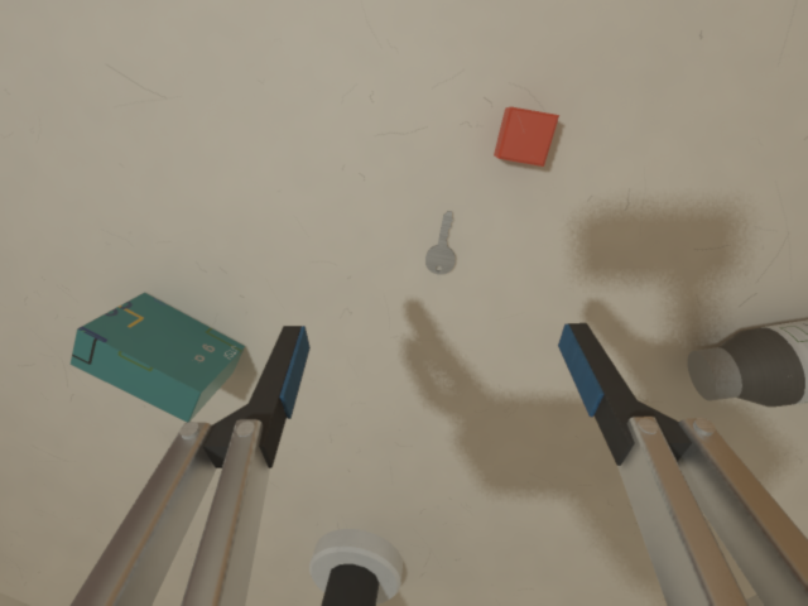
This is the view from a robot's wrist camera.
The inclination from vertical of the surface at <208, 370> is 0°.
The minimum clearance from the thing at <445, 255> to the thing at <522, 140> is 3.8 cm.
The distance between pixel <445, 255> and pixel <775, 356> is 18.8 cm.
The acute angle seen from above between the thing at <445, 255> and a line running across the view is 72°.
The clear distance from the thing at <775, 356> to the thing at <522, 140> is 14.8 cm.
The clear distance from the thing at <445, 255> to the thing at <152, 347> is 15.2 cm.
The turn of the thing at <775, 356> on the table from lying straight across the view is 16°.
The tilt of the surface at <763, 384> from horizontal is 29°.
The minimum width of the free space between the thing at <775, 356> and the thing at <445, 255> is 15.5 cm.
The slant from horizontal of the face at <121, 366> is 0°.
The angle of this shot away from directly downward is 26°.
